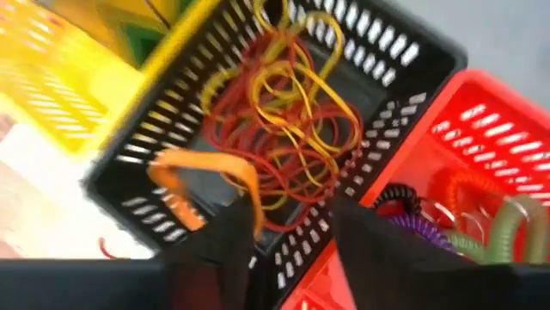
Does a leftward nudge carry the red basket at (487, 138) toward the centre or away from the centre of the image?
toward the centre
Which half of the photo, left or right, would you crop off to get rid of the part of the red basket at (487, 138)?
right
